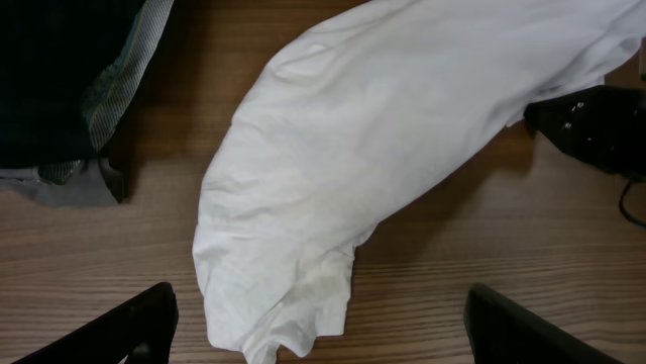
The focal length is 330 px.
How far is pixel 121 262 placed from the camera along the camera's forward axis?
31.9cm

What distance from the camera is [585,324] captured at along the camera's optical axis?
418 mm

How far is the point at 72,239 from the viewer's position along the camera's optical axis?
0.31 metres

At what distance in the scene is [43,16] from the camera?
0.23 metres

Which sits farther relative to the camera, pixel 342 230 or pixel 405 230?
pixel 405 230

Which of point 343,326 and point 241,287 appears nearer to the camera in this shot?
point 241,287

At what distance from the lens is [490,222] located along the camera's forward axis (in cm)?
38.7

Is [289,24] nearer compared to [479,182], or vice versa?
[289,24]

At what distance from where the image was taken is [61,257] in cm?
31.0

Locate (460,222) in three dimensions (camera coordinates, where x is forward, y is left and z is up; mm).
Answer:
(381, -160, -47)

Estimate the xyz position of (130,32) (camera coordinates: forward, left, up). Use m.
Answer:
(0.252, 0.150, 0.116)

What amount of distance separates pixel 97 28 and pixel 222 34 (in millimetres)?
115

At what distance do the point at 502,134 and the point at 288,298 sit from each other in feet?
1.01

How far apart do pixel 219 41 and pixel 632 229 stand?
0.55m

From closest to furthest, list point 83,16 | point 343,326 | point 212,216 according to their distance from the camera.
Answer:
point 83,16 < point 212,216 < point 343,326

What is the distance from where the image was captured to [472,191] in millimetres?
381

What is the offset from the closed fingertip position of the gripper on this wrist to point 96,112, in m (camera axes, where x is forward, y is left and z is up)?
(0.130, 0.157, 0.082)

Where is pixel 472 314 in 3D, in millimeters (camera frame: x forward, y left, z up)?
(92, -42, -37)

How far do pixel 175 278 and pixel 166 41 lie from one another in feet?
0.77

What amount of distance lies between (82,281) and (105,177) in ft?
0.38

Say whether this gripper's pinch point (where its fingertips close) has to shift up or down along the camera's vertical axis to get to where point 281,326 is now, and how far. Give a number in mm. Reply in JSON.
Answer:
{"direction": "down", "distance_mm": 109}

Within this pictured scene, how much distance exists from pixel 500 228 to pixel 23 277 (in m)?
0.50

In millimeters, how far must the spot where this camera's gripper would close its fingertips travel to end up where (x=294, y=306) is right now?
255

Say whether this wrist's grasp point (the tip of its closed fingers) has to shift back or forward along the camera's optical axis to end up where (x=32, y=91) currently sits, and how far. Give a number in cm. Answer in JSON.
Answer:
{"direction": "forward", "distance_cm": 10.4}

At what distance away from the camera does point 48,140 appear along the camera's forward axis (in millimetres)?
211

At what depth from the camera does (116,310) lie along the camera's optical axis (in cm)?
7.4

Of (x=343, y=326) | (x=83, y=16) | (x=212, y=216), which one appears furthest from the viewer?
(x=343, y=326)
